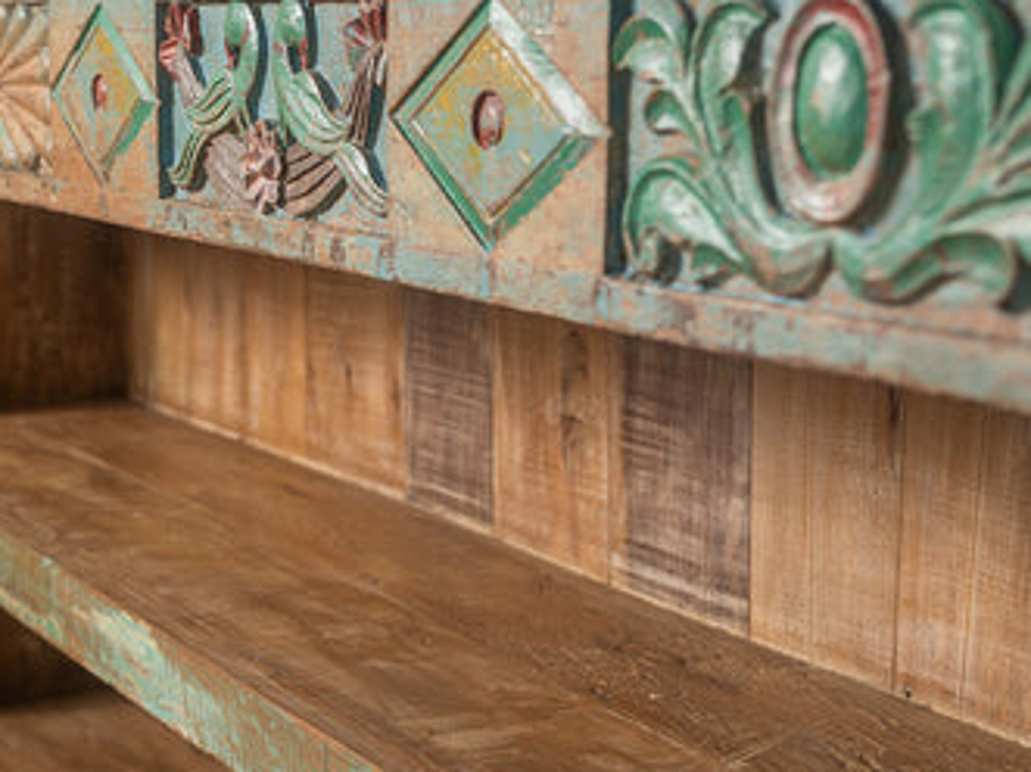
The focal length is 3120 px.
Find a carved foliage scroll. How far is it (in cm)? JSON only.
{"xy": [275, 104], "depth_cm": 193.3}
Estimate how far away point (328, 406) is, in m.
2.581
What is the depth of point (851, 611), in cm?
201.0
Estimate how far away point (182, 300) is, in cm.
284.4
